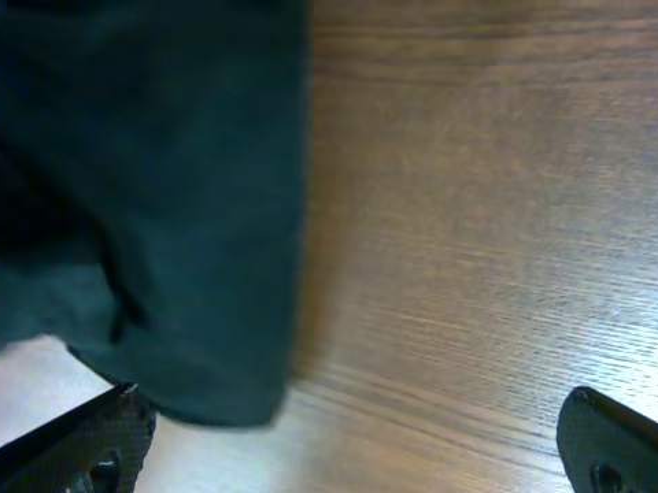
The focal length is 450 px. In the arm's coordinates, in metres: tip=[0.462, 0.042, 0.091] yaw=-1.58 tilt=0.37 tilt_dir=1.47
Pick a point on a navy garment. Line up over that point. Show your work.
Navy garment: pixel (170, 178)
Where the gripper would land: (444, 245)
Offset right in the image ≈ -0.109 m
Offset up in the image ≈ 0.023 m
Image right, in the arm's axes = (cos(yaw), sin(yaw)) = (cos(-1.58), sin(-1.58)) = (-0.009, -1.000)
Image up, in the arm's axes = (-sin(yaw), cos(yaw)) = (1.000, -0.009)
Move = offset right × image right + offset up × image up = -0.109 × (-0.009, -1.000) + 0.023 × (1.000, -0.009) = (0.024, 0.109) m
Goal = tip + move = (0.462, 0.042) + (0.024, 0.109) = (0.486, 0.151) m
Distance to move = √(0.024² + 0.109²) = 0.112 m
Already lined up (within 0.02 m)? 0.112 ≥ 0.02, so no
